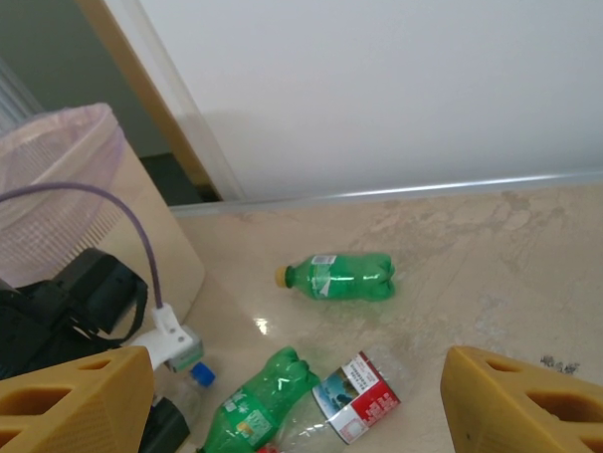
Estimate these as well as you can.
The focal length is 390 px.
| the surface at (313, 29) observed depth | 57.8 centimeters |
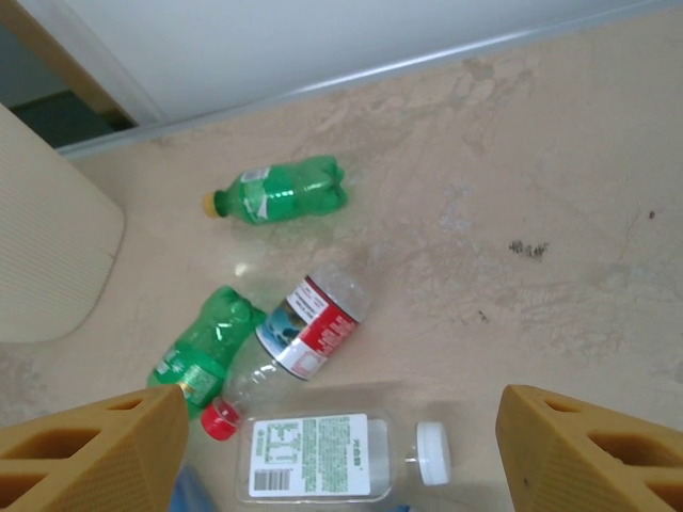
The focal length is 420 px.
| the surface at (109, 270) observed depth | 52.9 centimeters |
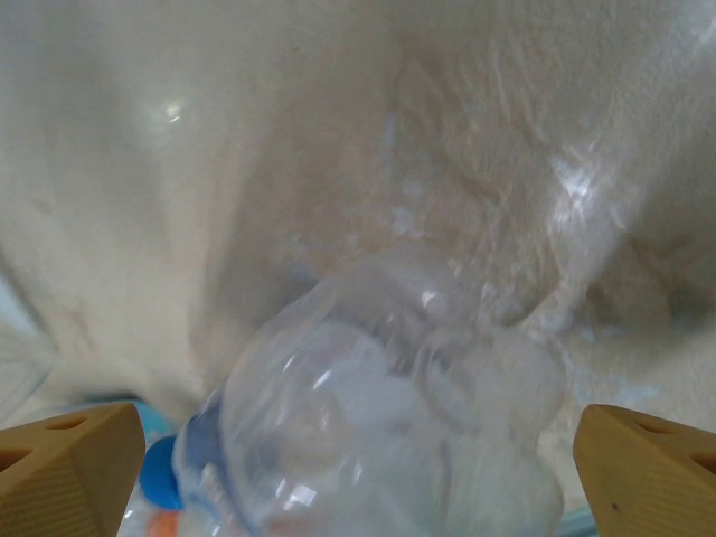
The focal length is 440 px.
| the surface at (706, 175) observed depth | 6.9 centimeters |
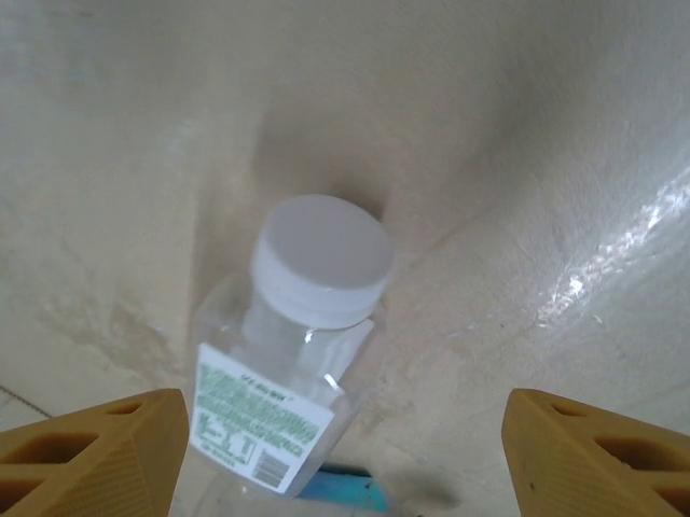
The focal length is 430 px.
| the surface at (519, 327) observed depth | 14.6 centimeters |
